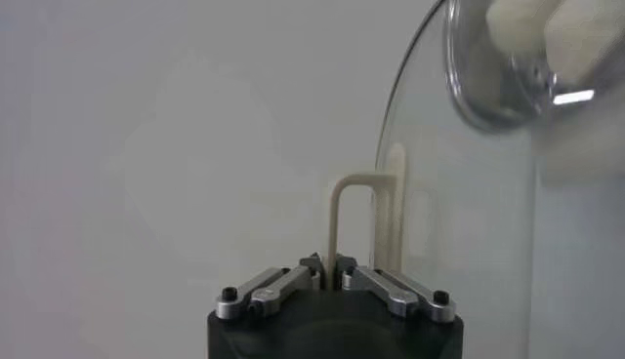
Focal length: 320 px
[request] How far into the scene is point 412,167, counting from the camera?
[reply] Depth: 54.3 cm.
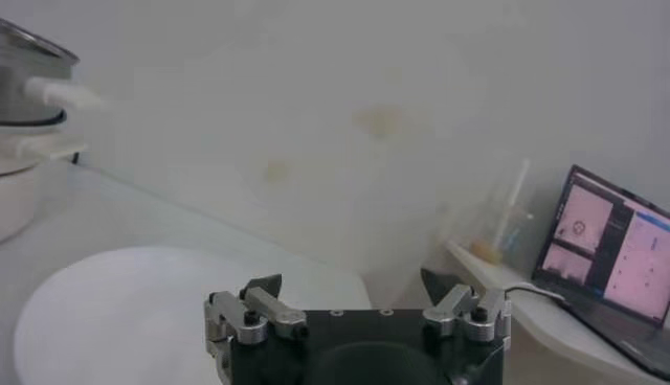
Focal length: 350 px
[request] How far into the scene is point 319,270, counting from the camera?
[reply] Depth: 70.7 cm.
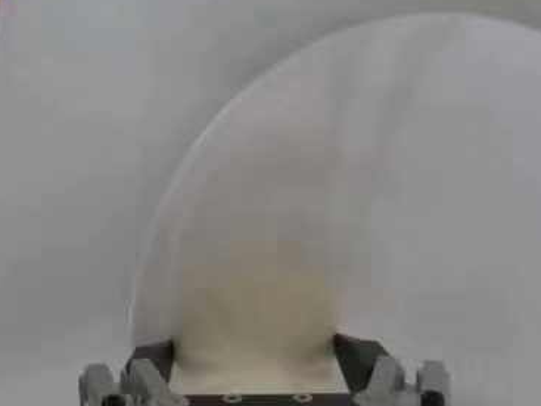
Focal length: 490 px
[request] How far into the scene is point 537,197, counting from the camera?
[reply] Depth: 27.0 cm.
